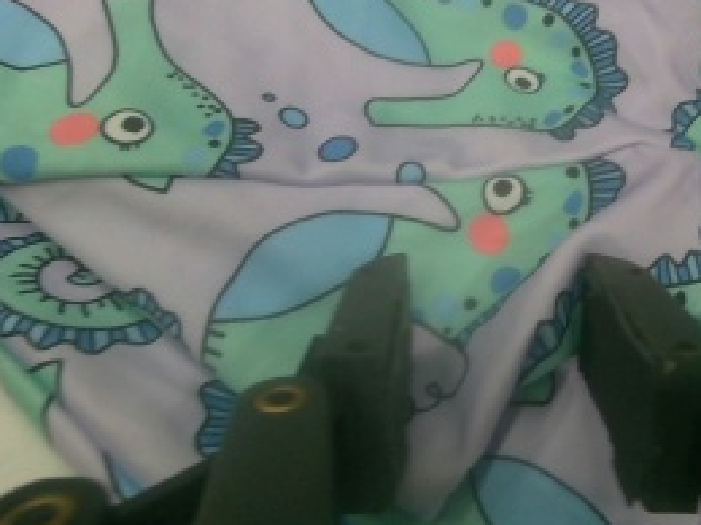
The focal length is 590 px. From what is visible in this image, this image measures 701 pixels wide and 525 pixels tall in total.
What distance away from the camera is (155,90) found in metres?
0.127

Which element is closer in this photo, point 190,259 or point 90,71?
point 190,259

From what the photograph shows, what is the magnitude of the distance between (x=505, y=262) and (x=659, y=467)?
4.0cm

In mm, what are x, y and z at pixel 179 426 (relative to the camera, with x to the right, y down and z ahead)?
(-24, 23, 87)

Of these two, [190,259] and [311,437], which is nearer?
[311,437]

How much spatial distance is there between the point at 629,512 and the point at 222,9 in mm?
127

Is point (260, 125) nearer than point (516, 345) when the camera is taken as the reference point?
No

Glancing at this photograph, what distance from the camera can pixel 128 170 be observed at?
0.100m

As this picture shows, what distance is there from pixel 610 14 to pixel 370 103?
0.238ft

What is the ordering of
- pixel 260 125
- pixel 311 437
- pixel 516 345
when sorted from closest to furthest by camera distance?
1. pixel 311 437
2. pixel 516 345
3. pixel 260 125

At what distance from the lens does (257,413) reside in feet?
0.226

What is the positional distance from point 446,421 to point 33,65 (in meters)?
0.109

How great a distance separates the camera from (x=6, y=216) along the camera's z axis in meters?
0.102

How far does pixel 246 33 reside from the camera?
122 millimetres

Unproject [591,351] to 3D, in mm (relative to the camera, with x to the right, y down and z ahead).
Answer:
(37, 14, 85)

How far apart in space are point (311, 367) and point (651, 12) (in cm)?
13.1

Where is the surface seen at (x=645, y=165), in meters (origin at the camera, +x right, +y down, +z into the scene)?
(0.056, -0.018, 0.104)

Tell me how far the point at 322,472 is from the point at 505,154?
7.3cm

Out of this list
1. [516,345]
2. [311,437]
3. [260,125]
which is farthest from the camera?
[260,125]

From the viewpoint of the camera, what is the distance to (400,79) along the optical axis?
0.123 m

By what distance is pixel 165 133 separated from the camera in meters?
0.108

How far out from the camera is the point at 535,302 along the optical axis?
0.087 m

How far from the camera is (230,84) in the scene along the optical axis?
113mm
